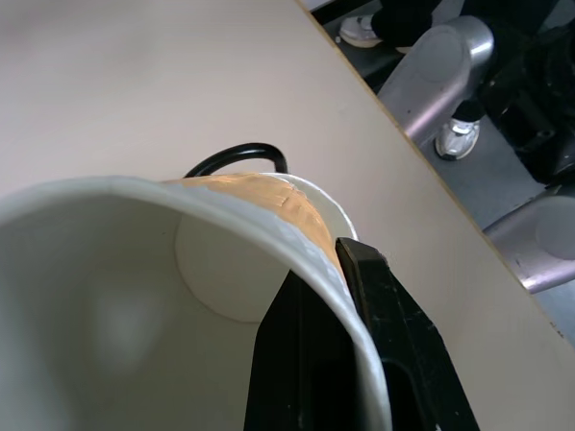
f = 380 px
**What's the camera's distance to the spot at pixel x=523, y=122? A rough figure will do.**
40 centimetres

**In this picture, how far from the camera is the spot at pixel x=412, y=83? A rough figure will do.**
44 centimetres

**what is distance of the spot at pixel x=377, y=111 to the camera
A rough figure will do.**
29 centimetres

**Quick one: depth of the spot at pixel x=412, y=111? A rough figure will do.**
42 centimetres

